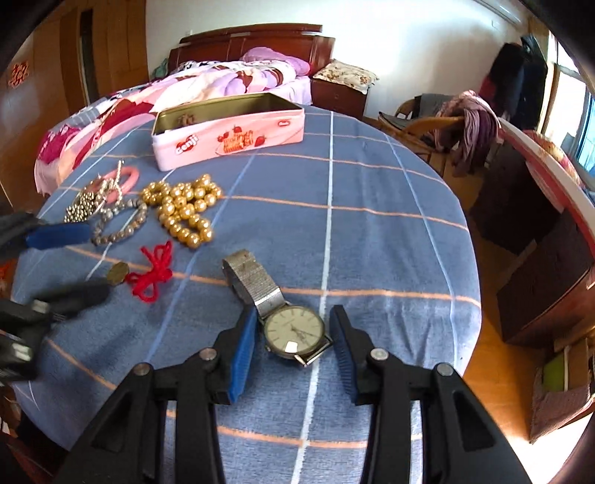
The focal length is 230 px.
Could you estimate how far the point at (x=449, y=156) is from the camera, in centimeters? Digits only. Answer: 90.7
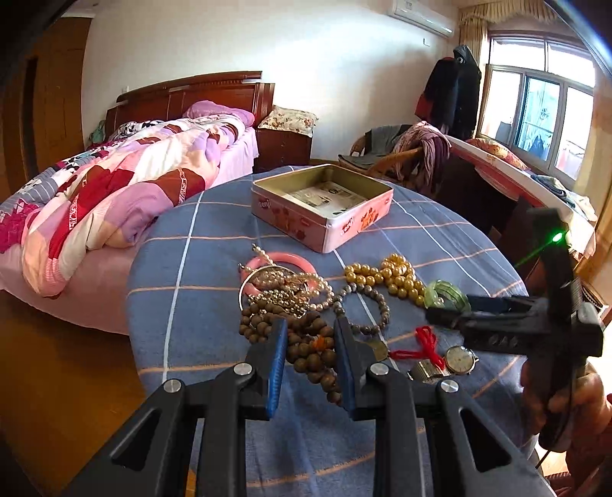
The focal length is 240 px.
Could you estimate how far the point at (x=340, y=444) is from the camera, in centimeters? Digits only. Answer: 11.7
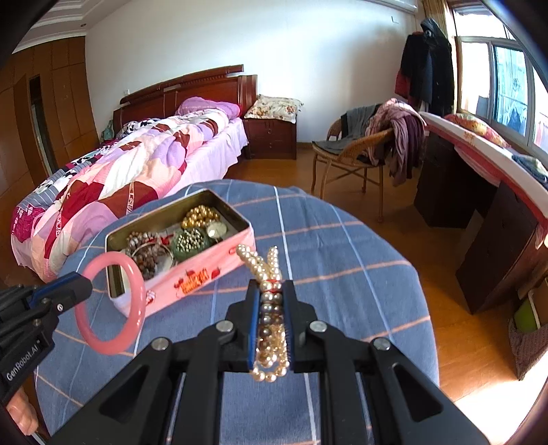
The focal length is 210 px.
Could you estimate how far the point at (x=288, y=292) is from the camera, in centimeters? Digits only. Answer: 10.7
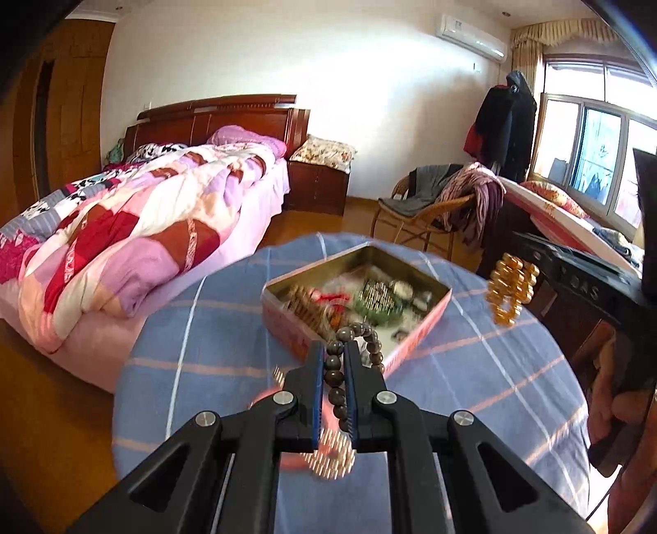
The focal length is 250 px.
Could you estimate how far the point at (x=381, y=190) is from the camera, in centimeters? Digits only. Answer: 249.8
